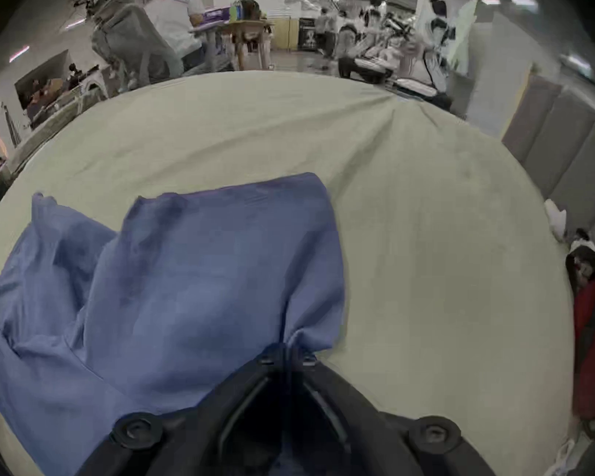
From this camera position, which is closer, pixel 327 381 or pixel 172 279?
pixel 327 381

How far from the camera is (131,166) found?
0.673ft

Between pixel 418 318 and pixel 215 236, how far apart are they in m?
0.150

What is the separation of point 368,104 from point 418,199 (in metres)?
0.297

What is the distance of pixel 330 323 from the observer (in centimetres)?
11.1

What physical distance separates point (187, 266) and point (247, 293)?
4.6cm

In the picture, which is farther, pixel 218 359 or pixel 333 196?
pixel 333 196

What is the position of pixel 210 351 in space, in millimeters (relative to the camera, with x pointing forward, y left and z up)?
(96, 48, -61)

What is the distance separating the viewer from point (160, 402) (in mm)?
75

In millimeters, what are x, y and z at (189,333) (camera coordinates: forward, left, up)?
(98, 60, -53)

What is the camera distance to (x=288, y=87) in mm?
396

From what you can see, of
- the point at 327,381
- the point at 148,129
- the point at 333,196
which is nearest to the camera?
the point at 327,381

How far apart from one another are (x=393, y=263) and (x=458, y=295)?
65 millimetres

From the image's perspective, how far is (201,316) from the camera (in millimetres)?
104

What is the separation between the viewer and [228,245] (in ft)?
0.430

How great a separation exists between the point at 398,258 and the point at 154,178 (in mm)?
250

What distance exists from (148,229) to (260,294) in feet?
0.332

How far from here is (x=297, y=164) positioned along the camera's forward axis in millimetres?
206

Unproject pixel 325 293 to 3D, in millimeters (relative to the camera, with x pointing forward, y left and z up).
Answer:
(119, -16, -32)

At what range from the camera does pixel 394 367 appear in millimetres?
102

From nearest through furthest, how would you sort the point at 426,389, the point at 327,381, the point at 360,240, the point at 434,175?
1. the point at 327,381
2. the point at 426,389
3. the point at 360,240
4. the point at 434,175

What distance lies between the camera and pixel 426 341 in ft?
0.366

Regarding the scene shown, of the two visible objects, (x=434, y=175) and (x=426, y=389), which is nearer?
(x=426, y=389)
